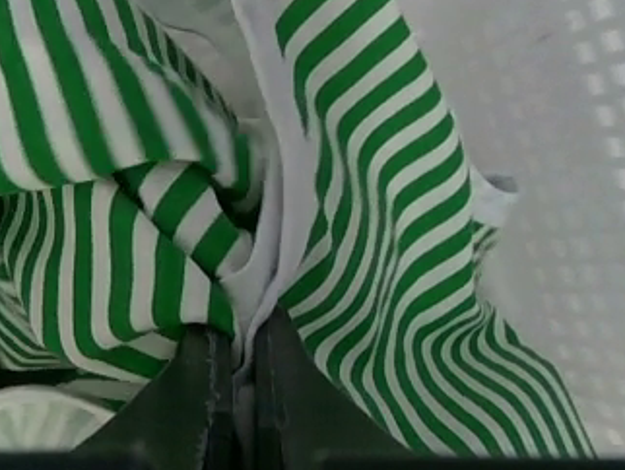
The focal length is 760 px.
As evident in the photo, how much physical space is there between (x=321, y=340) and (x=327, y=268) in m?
0.014

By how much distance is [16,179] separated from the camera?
129mm

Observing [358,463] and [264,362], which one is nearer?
[358,463]

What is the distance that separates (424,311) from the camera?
0.164m

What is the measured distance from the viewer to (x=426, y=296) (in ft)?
0.535

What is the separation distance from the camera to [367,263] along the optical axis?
0.498 ft

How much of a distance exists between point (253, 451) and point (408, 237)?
8.5cm

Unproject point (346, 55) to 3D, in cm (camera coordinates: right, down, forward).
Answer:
(0.6, -3.3, 14.2)

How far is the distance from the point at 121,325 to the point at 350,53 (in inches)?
2.55

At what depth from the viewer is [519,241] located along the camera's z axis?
305mm

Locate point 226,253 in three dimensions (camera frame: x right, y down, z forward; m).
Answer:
(-0.015, 0.003, 0.131)

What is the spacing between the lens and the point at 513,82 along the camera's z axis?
283mm

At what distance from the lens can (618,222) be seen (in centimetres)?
25.8

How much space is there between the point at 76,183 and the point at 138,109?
1.7 cm

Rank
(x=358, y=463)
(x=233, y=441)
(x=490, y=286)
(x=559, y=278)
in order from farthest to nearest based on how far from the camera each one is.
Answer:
(x=490, y=286) > (x=559, y=278) > (x=233, y=441) > (x=358, y=463)

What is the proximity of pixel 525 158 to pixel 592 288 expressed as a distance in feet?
0.174

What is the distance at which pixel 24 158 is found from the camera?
0.423ft

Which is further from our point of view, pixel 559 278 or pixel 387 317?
pixel 559 278

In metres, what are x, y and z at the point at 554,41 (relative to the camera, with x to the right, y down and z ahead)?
(0.081, -0.065, 0.260)

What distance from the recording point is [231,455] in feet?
0.253

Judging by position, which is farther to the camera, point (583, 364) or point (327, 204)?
point (583, 364)

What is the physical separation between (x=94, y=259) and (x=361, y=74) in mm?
60

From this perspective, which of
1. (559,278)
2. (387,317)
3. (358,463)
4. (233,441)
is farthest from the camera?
(559,278)
